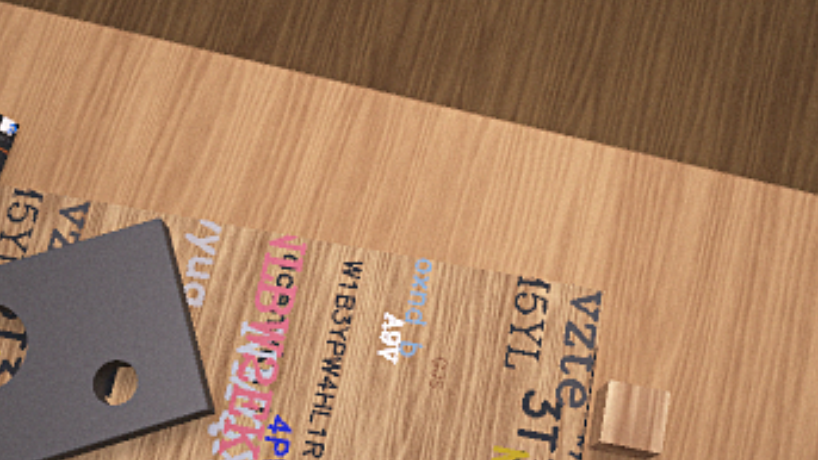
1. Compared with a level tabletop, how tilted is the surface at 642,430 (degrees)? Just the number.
0
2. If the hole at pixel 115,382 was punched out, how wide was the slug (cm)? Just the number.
2.2
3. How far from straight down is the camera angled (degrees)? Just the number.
19
